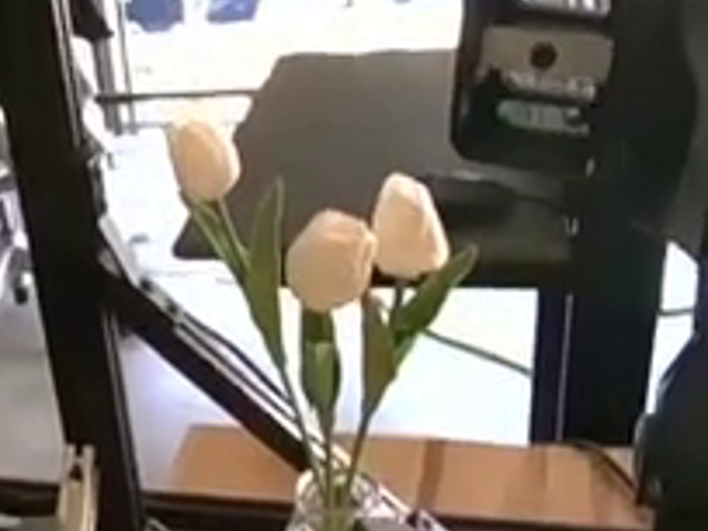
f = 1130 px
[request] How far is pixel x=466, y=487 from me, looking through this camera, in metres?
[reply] 0.817m.
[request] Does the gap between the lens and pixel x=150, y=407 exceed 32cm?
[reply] Yes.
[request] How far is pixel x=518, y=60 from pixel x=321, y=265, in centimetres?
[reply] 19.6cm.
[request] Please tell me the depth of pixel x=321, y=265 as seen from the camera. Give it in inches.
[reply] 18.2in.
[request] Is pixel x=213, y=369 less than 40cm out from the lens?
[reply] No.
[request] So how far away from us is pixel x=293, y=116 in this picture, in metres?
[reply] 1.348m.
